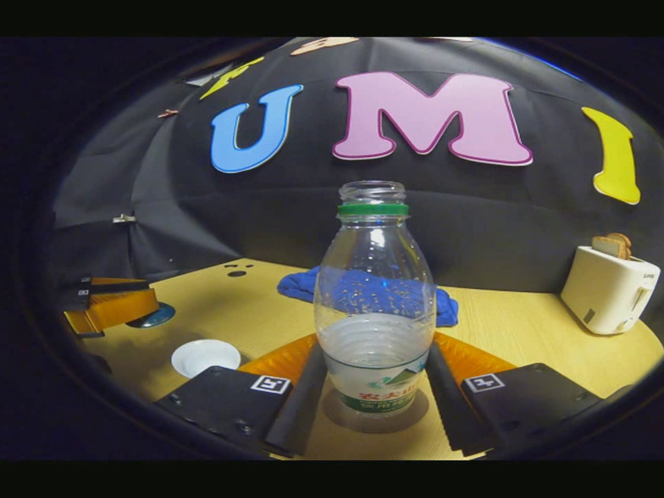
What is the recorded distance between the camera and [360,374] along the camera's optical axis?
0.338 feet

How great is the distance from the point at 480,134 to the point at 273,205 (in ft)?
1.757

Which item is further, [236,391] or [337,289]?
[337,289]

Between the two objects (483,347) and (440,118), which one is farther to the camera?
(440,118)

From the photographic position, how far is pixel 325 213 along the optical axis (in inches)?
20.85

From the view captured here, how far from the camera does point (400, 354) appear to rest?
0.098 metres

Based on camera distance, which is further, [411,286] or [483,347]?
[483,347]

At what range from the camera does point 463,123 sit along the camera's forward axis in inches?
12.61

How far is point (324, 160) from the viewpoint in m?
0.474

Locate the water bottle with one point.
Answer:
(373, 310)

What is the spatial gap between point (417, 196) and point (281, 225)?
0.361 metres

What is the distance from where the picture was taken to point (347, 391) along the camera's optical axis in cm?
11.5

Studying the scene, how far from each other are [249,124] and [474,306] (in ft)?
2.535

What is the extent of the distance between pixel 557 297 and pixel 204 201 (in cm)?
112.2

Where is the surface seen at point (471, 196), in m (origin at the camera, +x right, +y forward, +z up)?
(0.282, 0.377, 0.129)

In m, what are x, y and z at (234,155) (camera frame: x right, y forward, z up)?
(-0.293, 0.543, 0.298)

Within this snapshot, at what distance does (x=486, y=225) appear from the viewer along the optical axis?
0.386 meters

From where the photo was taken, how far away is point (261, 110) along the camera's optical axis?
480 mm
